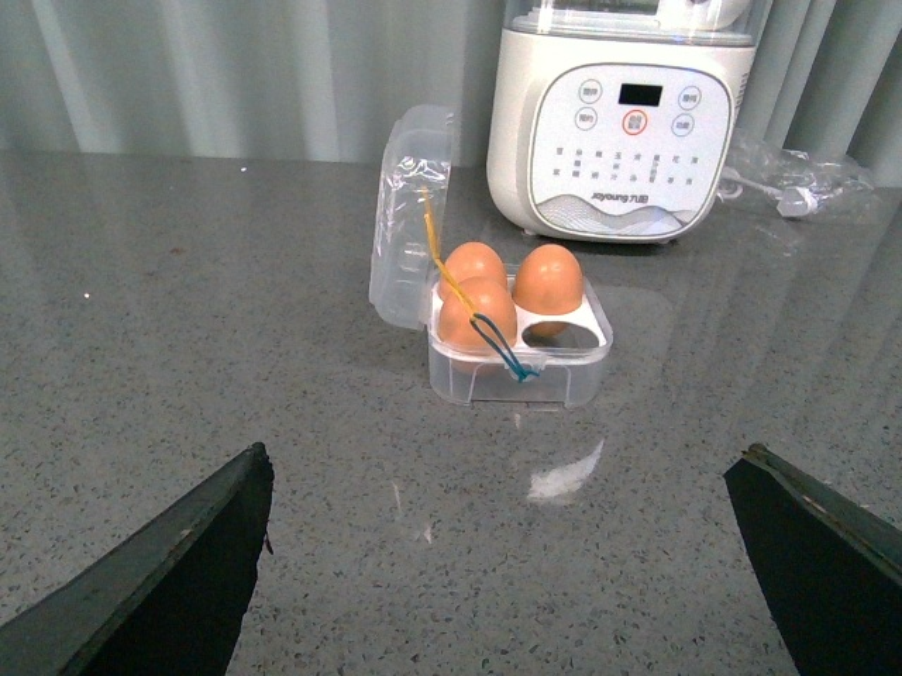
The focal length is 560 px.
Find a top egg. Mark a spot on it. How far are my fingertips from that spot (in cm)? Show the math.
Where the fingertips would meet: at (499, 465), depth ≈ 10.2 cm
Top egg: at (550, 275), depth ≈ 32.8 cm
Forward = object depth - fingertip depth = 32.8 - 10.2 = 22.6 cm
Right of the fingertips ≈ 4.9 cm
Down from the fingertips ≈ -6.3 cm
Straight-line distance = sqrt(forward^2 + right^2 + down^2) = sqrt(22.6^2 + 4.9^2 + (-6.3)^2) = 24.0 cm
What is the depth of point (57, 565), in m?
0.217
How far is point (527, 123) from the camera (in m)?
0.442
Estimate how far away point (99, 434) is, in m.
0.279
